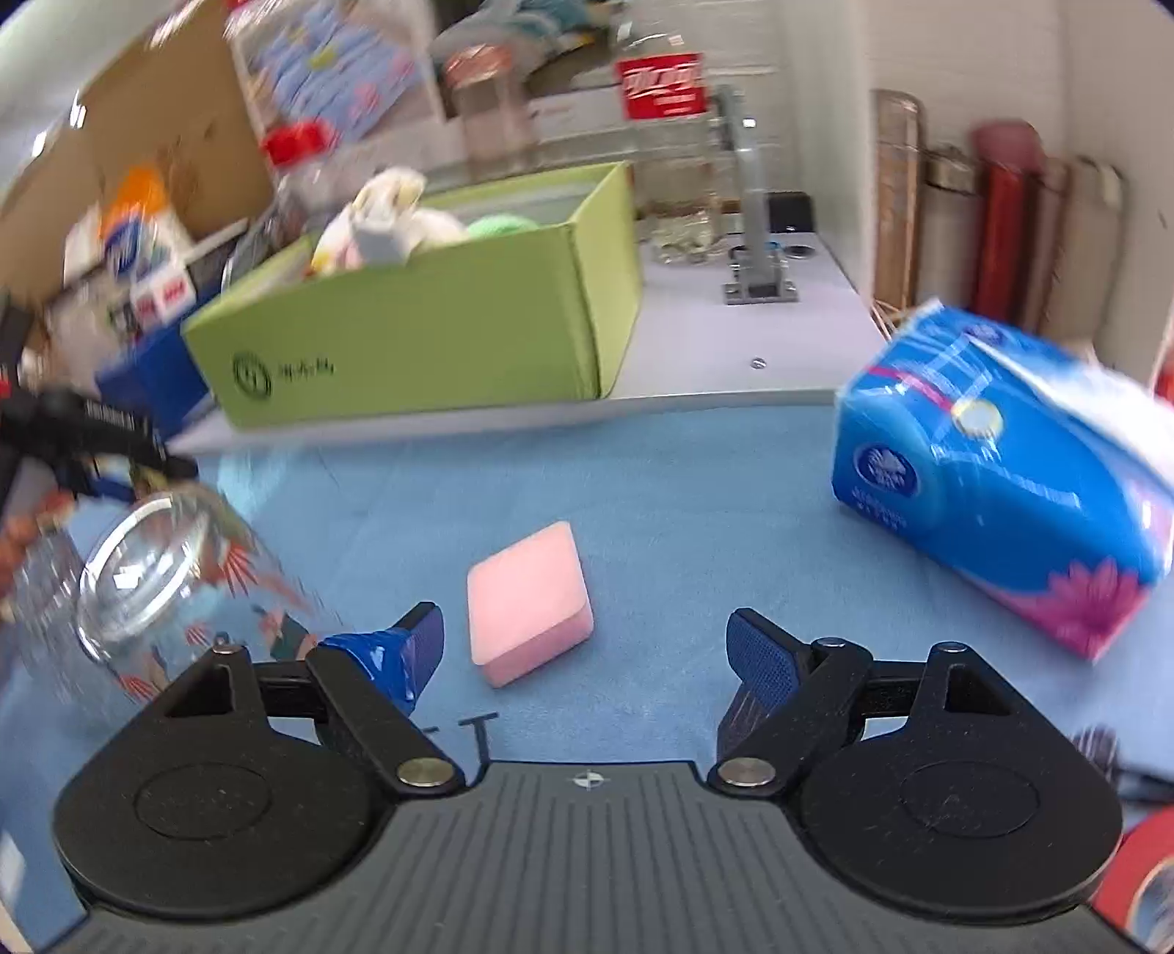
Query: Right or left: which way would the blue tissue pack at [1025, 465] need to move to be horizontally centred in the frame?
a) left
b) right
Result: a
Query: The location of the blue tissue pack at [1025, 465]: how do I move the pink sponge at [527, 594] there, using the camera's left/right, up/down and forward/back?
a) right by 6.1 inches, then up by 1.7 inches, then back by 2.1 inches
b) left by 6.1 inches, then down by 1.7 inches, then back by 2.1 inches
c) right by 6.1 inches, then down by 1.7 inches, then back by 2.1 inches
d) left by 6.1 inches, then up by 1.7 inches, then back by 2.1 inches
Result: a
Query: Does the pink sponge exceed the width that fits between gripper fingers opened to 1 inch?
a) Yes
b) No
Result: a
